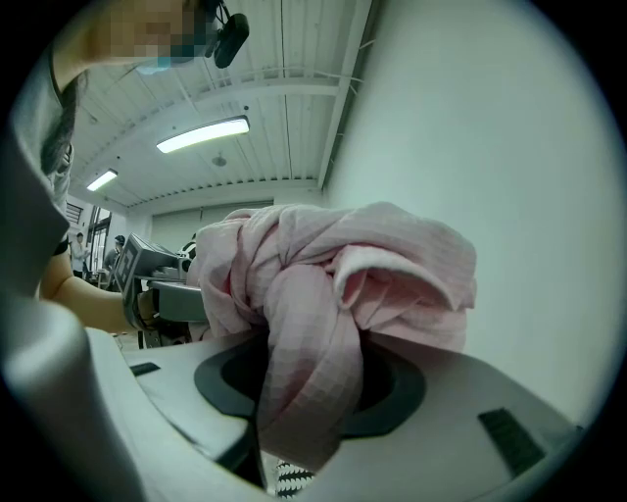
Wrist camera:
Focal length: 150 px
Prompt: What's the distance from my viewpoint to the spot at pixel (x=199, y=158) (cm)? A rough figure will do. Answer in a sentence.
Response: Seen from the camera, the spot at pixel (x=199, y=158) lies at a depth of 190 cm.

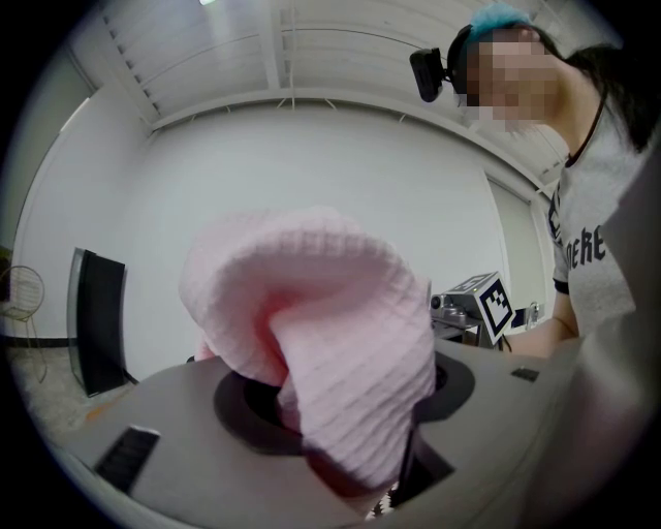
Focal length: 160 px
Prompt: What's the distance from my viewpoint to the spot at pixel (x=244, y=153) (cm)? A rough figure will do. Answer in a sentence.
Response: Seen from the camera, the spot at pixel (x=244, y=153) lies at a depth of 100 cm.

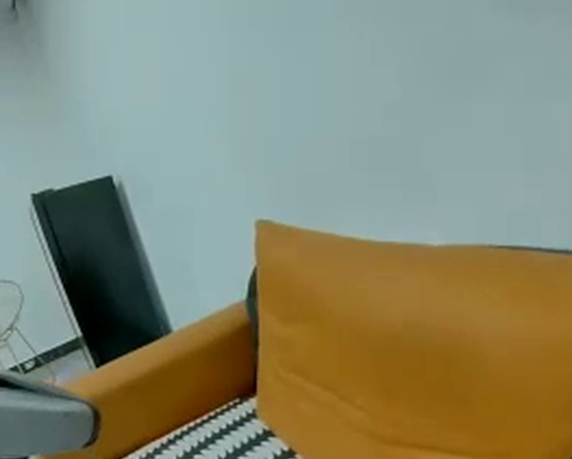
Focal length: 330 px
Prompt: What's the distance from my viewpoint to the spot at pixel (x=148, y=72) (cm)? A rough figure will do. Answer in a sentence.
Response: Seen from the camera, the spot at pixel (x=148, y=72) lies at a depth of 100 cm.

